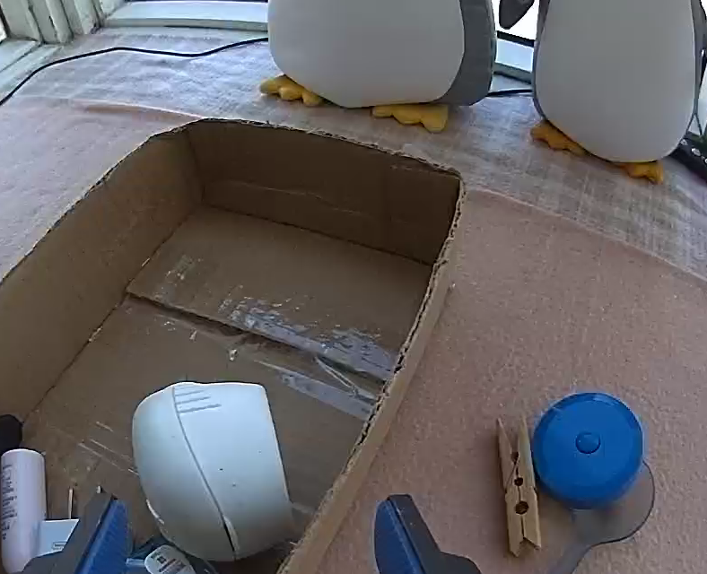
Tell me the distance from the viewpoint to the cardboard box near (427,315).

20.4 cm.

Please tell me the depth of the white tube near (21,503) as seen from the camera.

17.7 cm.

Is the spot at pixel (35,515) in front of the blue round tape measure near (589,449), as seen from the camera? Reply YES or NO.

YES.

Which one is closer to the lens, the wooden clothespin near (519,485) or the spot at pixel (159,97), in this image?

The wooden clothespin near (519,485).

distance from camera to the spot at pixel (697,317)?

27.9 cm.

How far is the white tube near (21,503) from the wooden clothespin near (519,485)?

20.1 cm.

